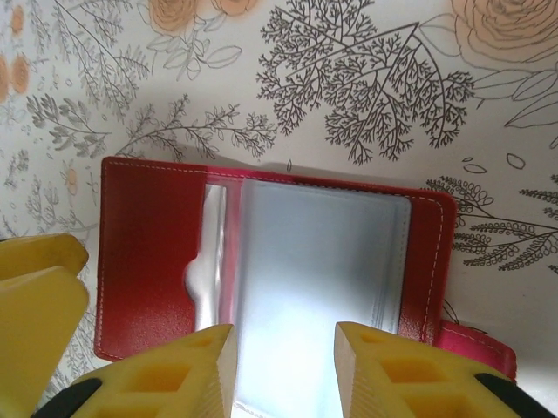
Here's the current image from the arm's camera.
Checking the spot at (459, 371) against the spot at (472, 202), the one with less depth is the spot at (459, 371).
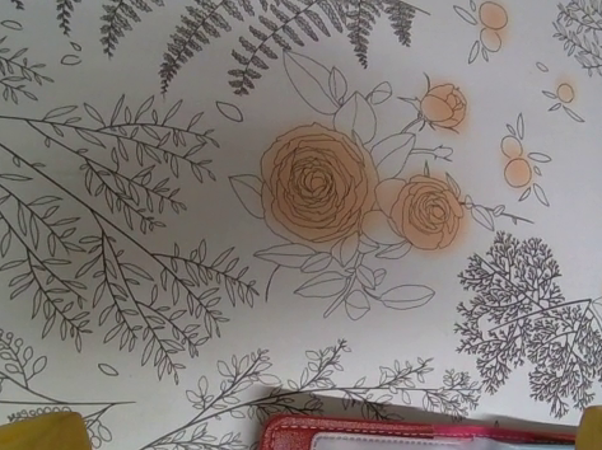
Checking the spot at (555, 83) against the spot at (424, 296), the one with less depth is the spot at (424, 296).
